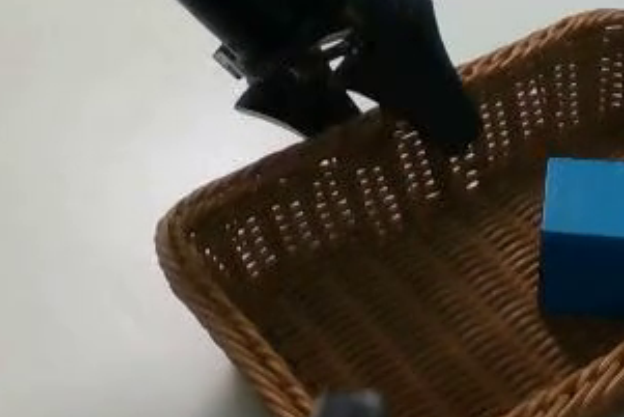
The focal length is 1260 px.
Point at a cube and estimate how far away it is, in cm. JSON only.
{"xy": [598, 231], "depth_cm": 54.9}
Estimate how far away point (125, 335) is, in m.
0.599
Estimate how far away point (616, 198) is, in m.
0.564
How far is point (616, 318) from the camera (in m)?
0.580
